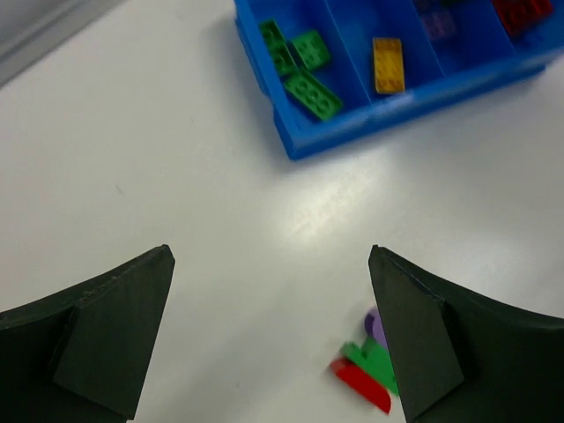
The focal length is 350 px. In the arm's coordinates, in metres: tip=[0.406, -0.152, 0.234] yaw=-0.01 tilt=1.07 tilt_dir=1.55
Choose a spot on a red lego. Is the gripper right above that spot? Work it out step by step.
Red lego: at (347, 372)
Where the gripper would land: (274, 271)
Gap right in the image ≈ 0.070 m
Gap up in the image ≈ -0.096 m
Image right, in the arm's axes = (cos(yaw), sin(yaw)) = (cos(-0.01), sin(-0.01)) = (1.000, -0.010)
Image up, in the arm's axes = (-sin(yaw), cos(yaw)) = (0.010, 1.000)
Move = gap right × image right + gap up × image up = 0.070 × (1.000, -0.010) + (-0.096) × (0.010, 1.000) = (0.069, -0.097) m
Target = tip + move = (0.406, -0.152) + (0.069, -0.097) = (0.475, -0.249) m
Length of the move = √(0.069² + (-0.097)²) = 0.119 m
Lined up (within 0.02 m)? 0.119 ≥ 0.02, so no
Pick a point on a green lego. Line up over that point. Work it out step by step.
Green lego: at (318, 99)
Where the gripper would land: (274, 271)
Gap right in the image ≈ 0.050 m
Gap up in the image ≈ 0.190 m
Image right, in the arm's axes = (cos(yaw), sin(yaw)) = (cos(-0.01), sin(-0.01)) = (1.000, -0.010)
Image up, in the arm's axes = (-sin(yaw), cos(yaw)) = (0.010, 1.000)
Move = gap right × image right + gap up × image up = 0.050 × (1.000, -0.010) + 0.190 × (0.010, 1.000) = (0.052, 0.190) m
Target = tip + move = (0.406, -0.152) + (0.052, 0.190) = (0.458, 0.038) m
Length of the move = √(0.052² + 0.190²) = 0.197 m
Lined up before the move (within 0.02 m)? 0.197 ≥ 0.02, so no
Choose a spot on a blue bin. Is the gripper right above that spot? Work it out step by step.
Blue bin: at (447, 84)
Where the gripper would land: (274, 271)
Gap right in the image ≈ 0.162 m
Gap up in the image ≈ 0.167 m
Image right, in the arm's axes = (cos(yaw), sin(yaw)) = (cos(-0.01), sin(-0.01)) = (1.000, -0.010)
Image up, in the arm's axes = (-sin(yaw), cos(yaw)) = (0.010, 1.000)
Move = gap right × image right + gap up × image up = 0.162 × (1.000, -0.010) + 0.167 × (0.010, 1.000) = (0.164, 0.165) m
Target = tip + move = (0.406, -0.152) + (0.164, 0.165) = (0.570, 0.013) m
Length of the move = √(0.164² + 0.165²) = 0.233 m
Lined up (within 0.02 m)? 0.233 ≥ 0.02, so no
